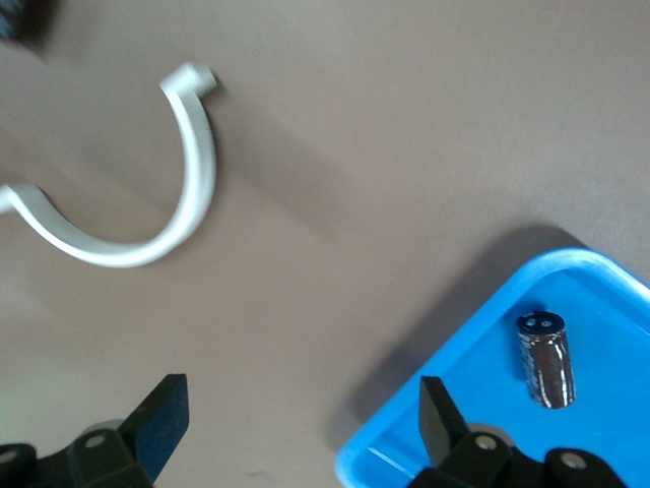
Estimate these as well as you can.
Q: In the gripper's own coordinates, how far up or down is the blue tray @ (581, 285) from its approach axis (centimeters)? No need to be exact.
A: 3 cm up.
Q: I'd like the distance from the camera to the white curved clamp. Report lengths in centimeters. No need to be exact.
A: Roughly 24 cm.
Q: In its own camera frame, must the tool tip rise or drop to point straight at the white curved clamp?
A: Up.
Q: Which side of the fingers is the dark cylindrical capacitor @ (542, 334) on, and how far over (centimeters)? No need to be exact.
A: 15 cm to the right.
Q: The blue tray — how far ahead of the fingertips along the approach axis (centimeters)? No need to be exact.
A: Roughly 10 cm.
